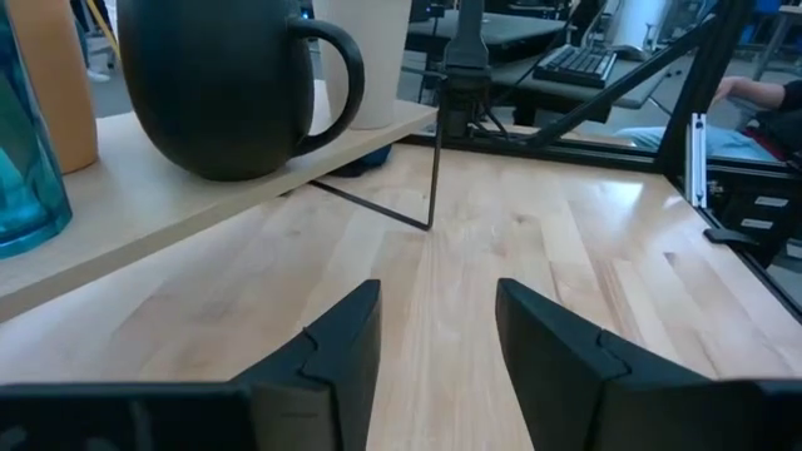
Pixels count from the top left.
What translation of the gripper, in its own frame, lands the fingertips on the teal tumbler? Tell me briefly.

Move 18.0 cm left, 0.3 cm up and 8.0 cm forward.

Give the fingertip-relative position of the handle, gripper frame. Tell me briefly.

You'd move 6.3 cm left, 8.4 cm up and 14.2 cm forward.

